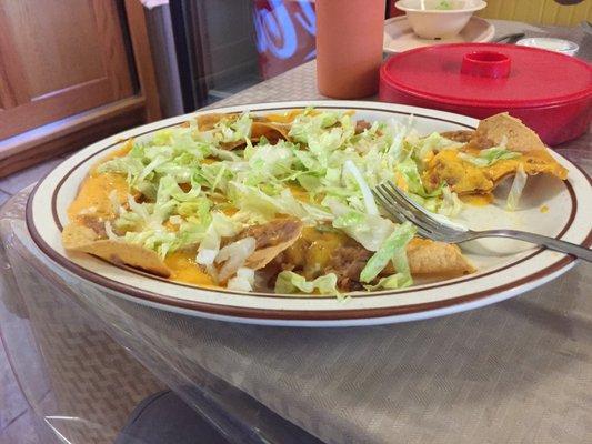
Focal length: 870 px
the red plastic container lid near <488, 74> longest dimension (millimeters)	213
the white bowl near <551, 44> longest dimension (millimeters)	78
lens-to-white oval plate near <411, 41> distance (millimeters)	1107
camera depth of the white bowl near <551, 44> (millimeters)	1095
